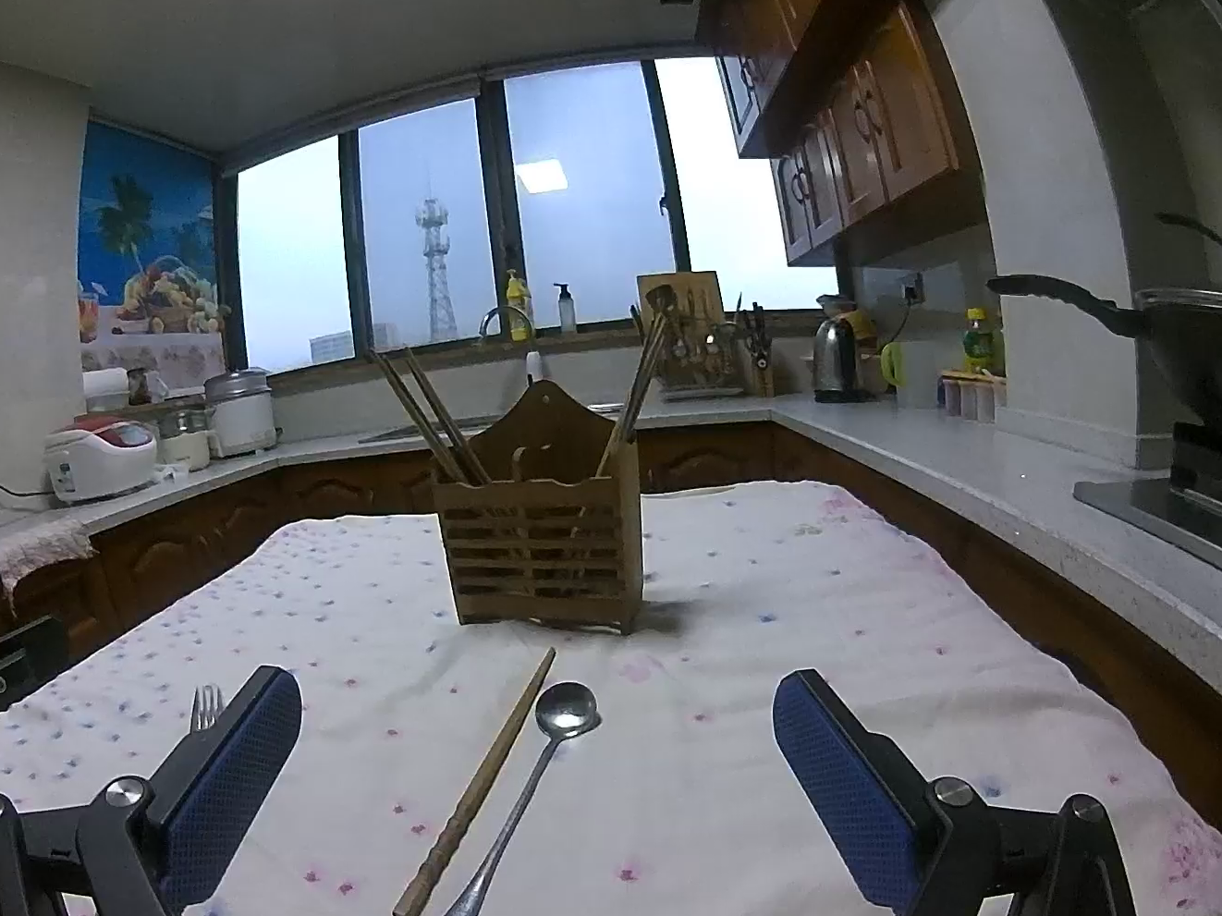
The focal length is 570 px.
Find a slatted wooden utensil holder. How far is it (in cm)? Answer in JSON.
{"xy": [544, 544], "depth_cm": 41.6}
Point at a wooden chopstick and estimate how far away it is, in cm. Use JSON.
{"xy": [436, 862], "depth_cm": 20.7}
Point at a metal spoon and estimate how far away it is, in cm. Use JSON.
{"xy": [565, 708], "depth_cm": 30.3}
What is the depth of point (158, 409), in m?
1.664
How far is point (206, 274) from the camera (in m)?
2.106
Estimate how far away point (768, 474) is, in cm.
138.7
